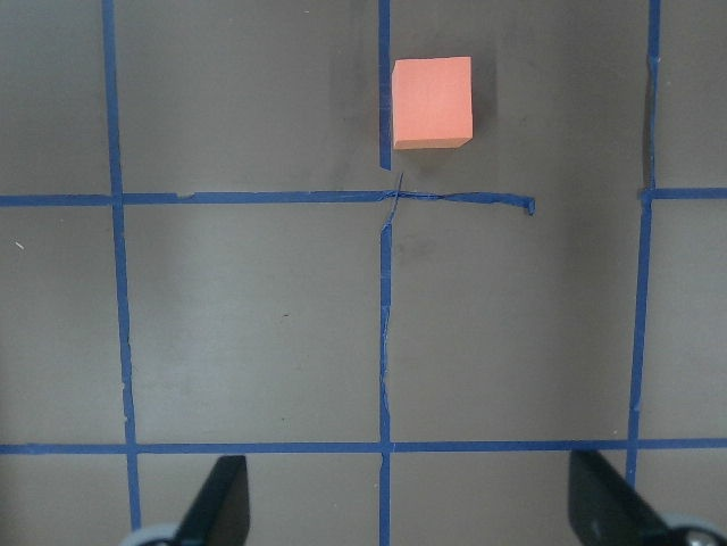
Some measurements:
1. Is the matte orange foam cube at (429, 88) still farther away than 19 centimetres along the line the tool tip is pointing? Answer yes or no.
yes
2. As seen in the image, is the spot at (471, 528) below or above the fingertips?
below
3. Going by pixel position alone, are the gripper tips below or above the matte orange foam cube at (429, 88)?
below
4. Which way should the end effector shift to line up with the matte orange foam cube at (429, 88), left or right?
right
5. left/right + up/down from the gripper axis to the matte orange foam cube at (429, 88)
right by 3.5 centimetres, then up by 17.5 centimetres
